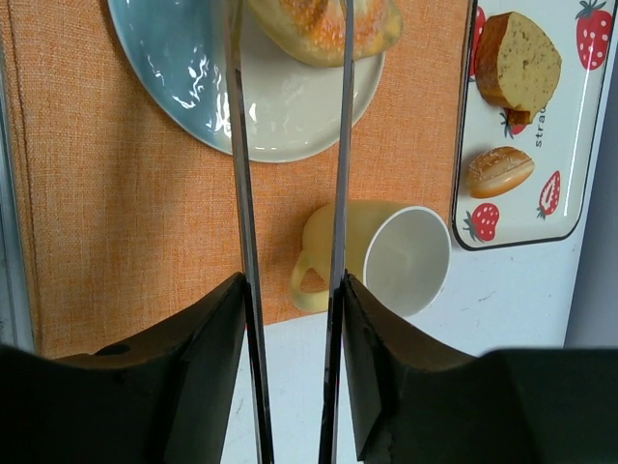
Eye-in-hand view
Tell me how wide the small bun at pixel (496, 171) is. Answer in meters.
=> 0.044
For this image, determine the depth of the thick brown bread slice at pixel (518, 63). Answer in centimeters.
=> 39.4
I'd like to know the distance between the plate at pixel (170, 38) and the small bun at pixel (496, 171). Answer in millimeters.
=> 317
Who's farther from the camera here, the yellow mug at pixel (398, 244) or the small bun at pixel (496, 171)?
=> small bun
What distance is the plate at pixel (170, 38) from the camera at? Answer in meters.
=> 0.242
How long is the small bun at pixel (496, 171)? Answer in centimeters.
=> 7.2
